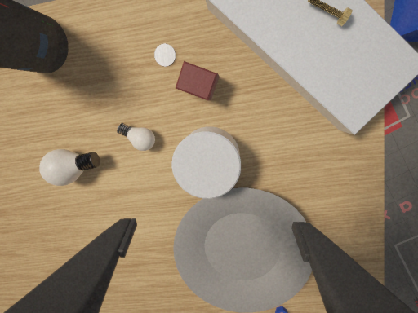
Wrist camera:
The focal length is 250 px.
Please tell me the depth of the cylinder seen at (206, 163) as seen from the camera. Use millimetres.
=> Its depth is about 223 millimetres.
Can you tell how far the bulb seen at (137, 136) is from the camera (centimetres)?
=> Its depth is about 24.4 centimetres.
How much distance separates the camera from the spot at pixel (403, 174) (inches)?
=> 9.9 inches or so.
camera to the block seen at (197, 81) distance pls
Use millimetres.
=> Roughly 217 millimetres.
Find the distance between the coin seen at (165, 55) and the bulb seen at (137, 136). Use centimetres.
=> I get 8.3 centimetres.
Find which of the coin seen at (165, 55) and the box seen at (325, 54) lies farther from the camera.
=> The coin is the more distant one.
